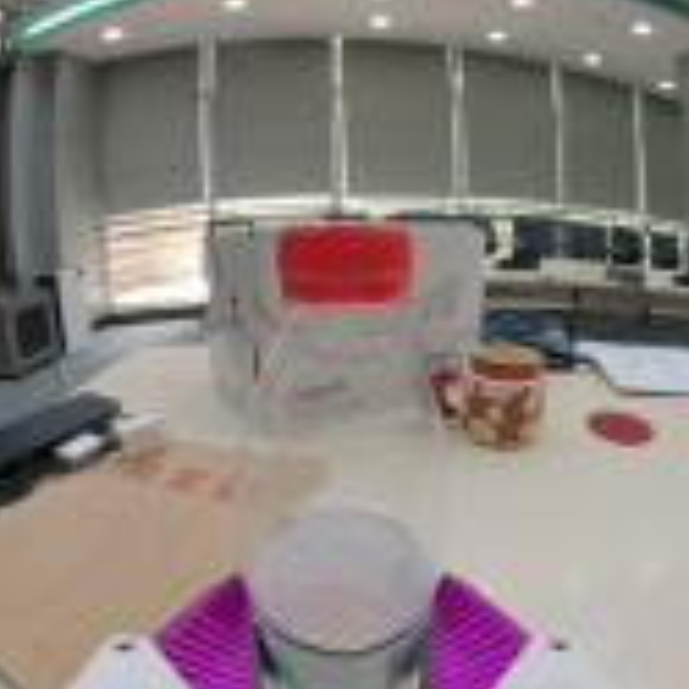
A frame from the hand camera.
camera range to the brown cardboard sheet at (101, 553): 314 mm.
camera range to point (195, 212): 4865 mm.
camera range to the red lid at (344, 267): 94 mm.
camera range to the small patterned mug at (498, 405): 466 mm.
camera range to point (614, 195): 5249 mm.
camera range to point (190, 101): 4516 mm.
